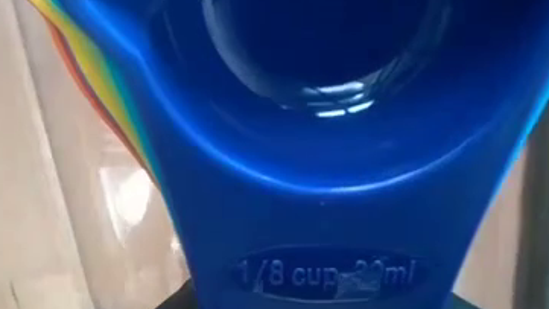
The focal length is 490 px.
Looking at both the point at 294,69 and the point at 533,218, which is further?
the point at 533,218

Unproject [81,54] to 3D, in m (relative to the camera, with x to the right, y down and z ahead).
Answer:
(-0.025, -0.013, 0.064)

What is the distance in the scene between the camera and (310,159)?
0.214 ft

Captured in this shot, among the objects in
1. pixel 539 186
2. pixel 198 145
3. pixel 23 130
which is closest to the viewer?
pixel 198 145

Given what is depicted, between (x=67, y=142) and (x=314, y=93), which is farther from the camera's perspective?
(x=67, y=142)

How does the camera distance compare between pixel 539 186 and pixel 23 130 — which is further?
pixel 539 186

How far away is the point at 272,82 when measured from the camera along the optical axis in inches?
2.66

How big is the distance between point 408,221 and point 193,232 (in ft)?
0.095

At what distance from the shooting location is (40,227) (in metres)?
0.179

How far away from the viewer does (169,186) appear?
0.214 ft

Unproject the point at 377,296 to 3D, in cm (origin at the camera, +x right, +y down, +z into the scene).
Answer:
(1.5, 2.0, 7.0)

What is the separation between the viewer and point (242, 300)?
2.80 inches

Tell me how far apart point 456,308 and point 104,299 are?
149mm

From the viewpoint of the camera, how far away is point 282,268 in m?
0.068

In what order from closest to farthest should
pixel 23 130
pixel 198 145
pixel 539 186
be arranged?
pixel 198 145
pixel 23 130
pixel 539 186

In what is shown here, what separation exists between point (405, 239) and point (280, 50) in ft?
0.099

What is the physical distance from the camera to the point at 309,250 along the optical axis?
0.067m

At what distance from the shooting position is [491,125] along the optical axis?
2.43 inches

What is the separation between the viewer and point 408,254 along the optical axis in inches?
2.64

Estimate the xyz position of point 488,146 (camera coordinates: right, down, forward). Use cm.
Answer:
(2.7, -0.1, 6.2)

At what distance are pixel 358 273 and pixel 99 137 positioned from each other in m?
0.132

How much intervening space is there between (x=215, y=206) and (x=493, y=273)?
18.3cm

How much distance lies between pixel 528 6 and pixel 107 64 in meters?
0.050
